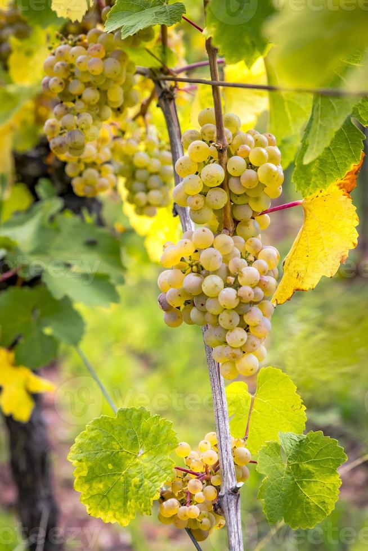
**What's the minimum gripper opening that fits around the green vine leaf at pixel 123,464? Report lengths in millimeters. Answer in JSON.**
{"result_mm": 86}

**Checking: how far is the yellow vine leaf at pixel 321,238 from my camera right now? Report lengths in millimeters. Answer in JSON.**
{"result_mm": 611}

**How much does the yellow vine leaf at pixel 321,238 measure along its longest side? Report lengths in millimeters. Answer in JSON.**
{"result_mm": 127}

